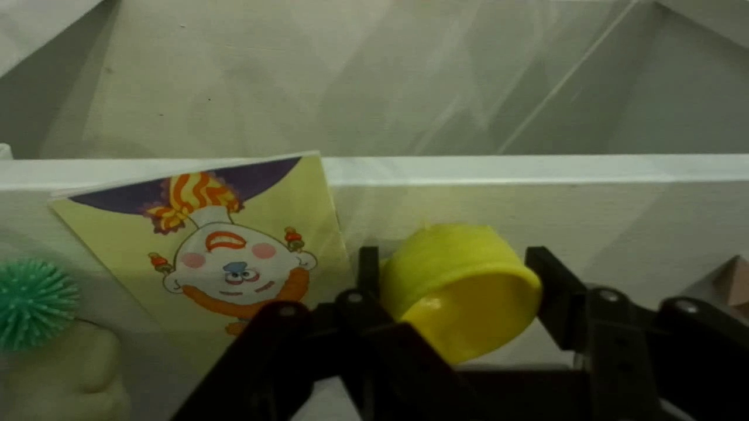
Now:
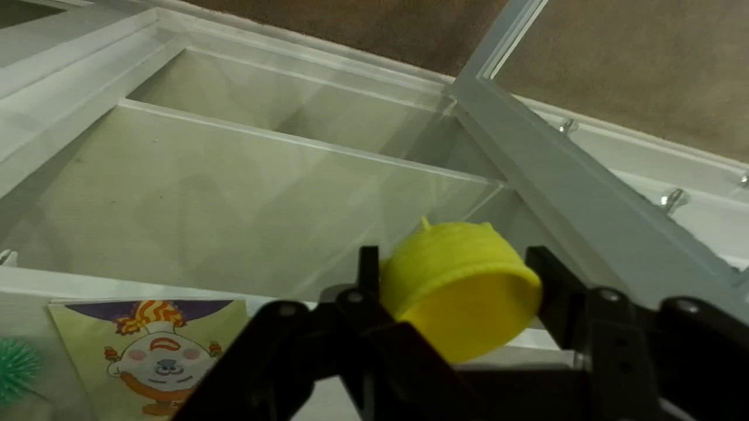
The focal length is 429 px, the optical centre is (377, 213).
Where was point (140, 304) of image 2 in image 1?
[171, 183]
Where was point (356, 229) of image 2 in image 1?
[441, 100]
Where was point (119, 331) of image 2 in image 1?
[158, 228]
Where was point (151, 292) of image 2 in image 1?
[182, 166]
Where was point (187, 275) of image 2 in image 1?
hidden
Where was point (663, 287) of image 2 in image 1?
out of view
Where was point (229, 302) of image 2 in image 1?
[296, 160]
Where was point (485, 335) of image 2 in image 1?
moved
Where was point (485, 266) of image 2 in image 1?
moved
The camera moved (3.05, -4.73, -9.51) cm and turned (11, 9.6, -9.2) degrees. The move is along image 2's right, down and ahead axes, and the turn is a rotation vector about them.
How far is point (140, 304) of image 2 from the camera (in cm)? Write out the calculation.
In image 1: (171, 183)
Lens distortion: small
Without the rotation = (171, 183) rotated by (-11, -9.6, 9.2) degrees = (76, 224)
Parallax in y = 224 − 304 = -80 px
Pixels from centre = 224 − 213 = 11 px
Depth = (focal length × move down − pixels from centre × move ahead) / parallax = (429 × (-4.73) − 11 × (-9.51)) / (-80) = (-2029.17 − (-104.61)) / (-80) = -1924.56 / (-80) = 24.1 cm
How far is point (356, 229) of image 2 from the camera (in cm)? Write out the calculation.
In image 1: (441, 100)
Lens distortion: small
Without the rotation = (441, 100) rotated by (-11, -9.6, 9.2) degrees = (378, 191)
Parallax in y = 191 − 229 = -38 px
Pixels from centre = 191 − 213 = -22 px
Depth = (focal length × move down − pixels from centre × move ahead) / parallax = (429 × (-4.73) − (-22) × (-9.51)) / (-38) = (-2029.17 − 209.22) / (-38) = -2238.39 / (-38) = 58.9 cm
